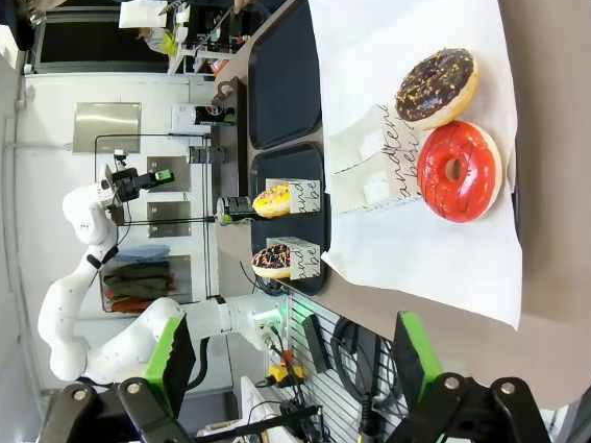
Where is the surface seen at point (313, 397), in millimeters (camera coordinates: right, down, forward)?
(53, 496, 985)

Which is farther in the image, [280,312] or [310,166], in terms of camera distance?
[280,312]

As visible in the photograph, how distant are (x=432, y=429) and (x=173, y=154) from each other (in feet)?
14.371

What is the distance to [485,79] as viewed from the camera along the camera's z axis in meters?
0.296

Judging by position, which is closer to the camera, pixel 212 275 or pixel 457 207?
pixel 457 207

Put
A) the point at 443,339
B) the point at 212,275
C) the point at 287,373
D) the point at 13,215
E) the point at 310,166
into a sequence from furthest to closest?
the point at 212,275, the point at 13,215, the point at 287,373, the point at 310,166, the point at 443,339

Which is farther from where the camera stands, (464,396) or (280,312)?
(280,312)

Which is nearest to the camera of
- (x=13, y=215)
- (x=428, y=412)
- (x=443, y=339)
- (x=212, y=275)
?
(x=428, y=412)

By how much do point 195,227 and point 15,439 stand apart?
3228 millimetres

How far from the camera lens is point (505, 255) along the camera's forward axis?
29.1cm

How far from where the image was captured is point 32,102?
10.879 ft

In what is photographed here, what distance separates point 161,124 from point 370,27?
4025mm

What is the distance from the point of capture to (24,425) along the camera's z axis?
2.892 m

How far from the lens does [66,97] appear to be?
11.446ft

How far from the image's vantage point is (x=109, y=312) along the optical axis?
3.930 metres

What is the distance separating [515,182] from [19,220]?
4.459 metres

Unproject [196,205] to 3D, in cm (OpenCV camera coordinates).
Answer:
(-115.0, -18.2, 428.9)

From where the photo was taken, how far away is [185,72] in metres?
3.967

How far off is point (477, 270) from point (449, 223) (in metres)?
0.058

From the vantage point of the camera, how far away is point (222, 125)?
103.8cm

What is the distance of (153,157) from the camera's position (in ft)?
13.201

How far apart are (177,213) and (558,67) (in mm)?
4262

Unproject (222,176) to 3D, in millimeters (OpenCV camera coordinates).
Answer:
(-221, -136, 1125)
